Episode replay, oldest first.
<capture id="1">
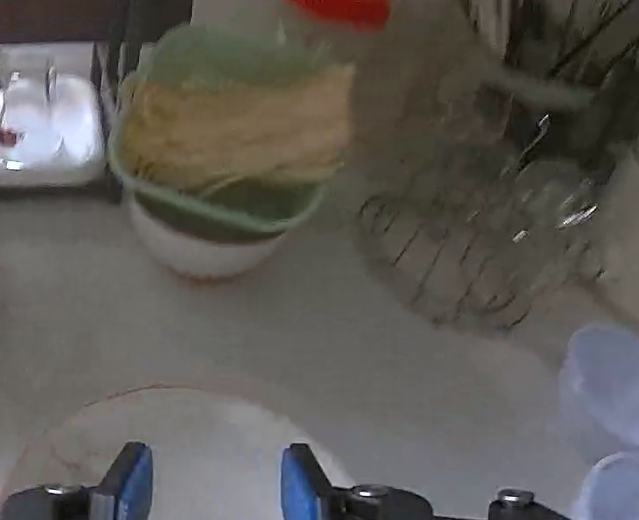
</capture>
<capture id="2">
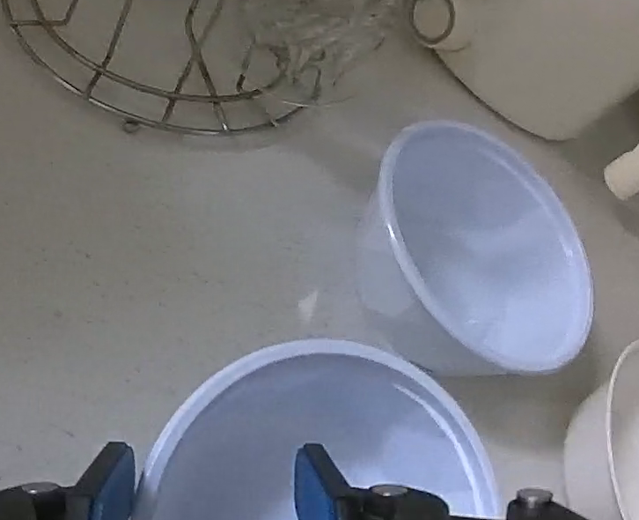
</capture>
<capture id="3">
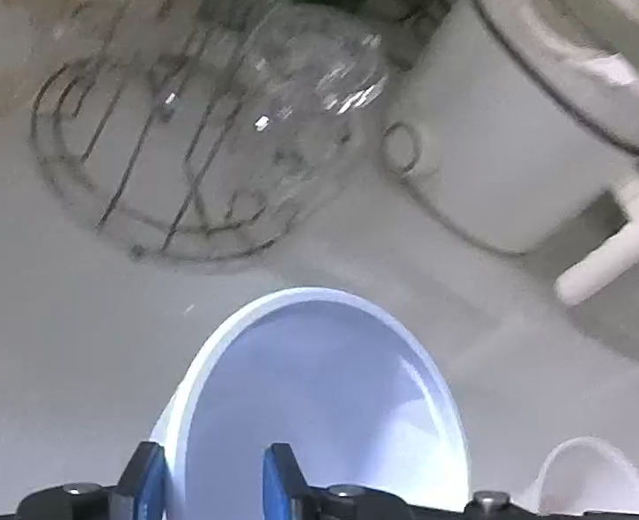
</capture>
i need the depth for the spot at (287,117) 11.7 inches from the camera.
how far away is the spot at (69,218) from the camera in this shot It's about 12.6 inches away.
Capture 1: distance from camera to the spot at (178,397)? 12.8 inches or so.
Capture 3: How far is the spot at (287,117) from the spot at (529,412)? I get 9.5 inches.
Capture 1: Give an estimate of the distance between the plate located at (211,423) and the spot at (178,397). approx 0.9 inches
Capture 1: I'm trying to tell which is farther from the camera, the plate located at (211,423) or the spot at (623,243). The spot at (623,243) sits farther back.
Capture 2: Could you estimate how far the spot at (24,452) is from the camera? It's about 7.3 inches away.
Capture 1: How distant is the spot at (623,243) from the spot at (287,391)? 14.0 inches or so.
